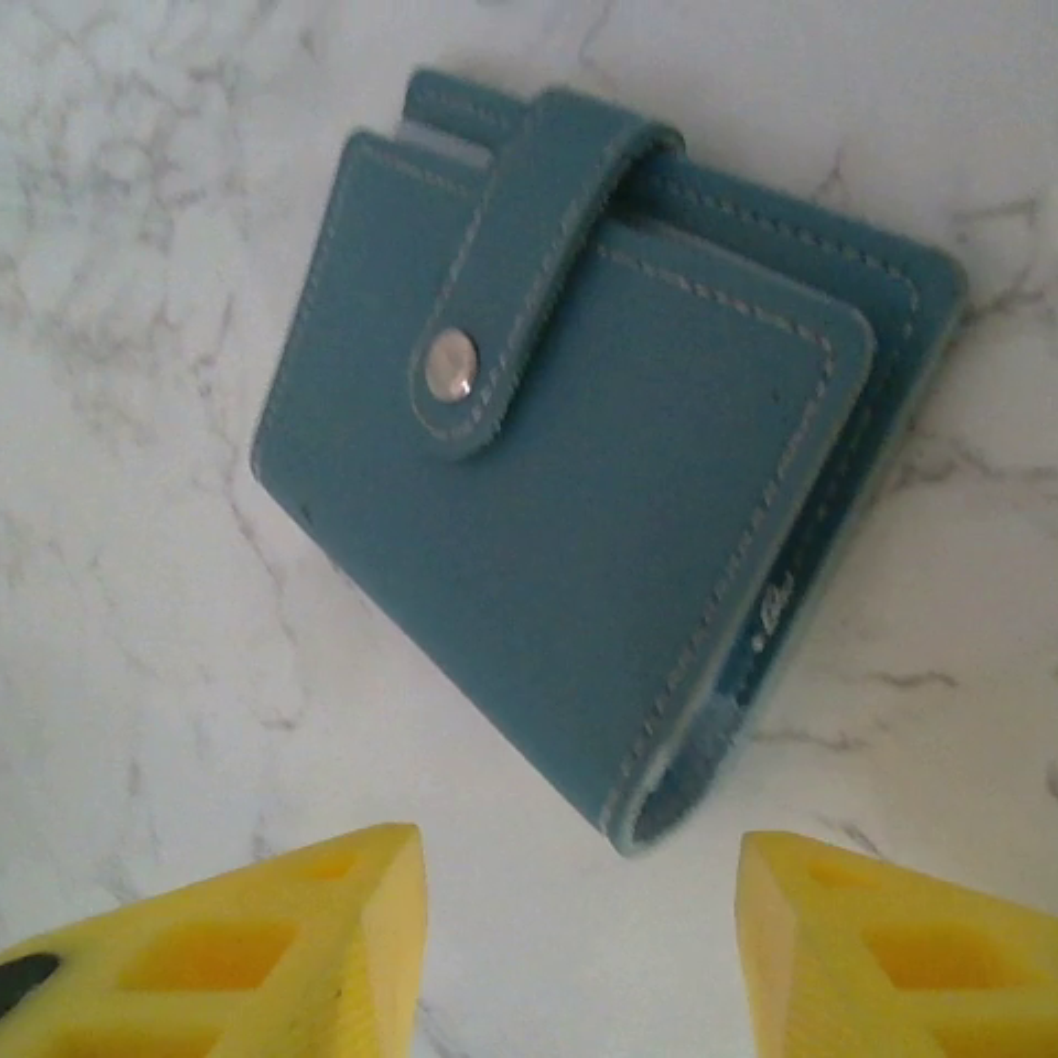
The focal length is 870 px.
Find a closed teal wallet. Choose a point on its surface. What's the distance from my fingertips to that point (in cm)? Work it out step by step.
Where the fingertips would meet: pixel (582, 871), depth ≈ 9.3 cm
Closed teal wallet: pixel (578, 510), depth ≈ 10.8 cm
Forward = object depth - fingertip depth = 10.8 - 9.3 = 1.5 cm
Right of the fingertips ≈ 0.0 cm
Down from the fingertips ≈ -3.9 cm
Straight-line distance = sqrt(forward^2 + right^2 + down^2) = sqrt(1.5^2 + 0.0^2 + (-3.9)^2) = 4.2 cm
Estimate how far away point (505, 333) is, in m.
0.111
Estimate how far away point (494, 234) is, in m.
0.114
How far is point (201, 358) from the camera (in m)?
0.219
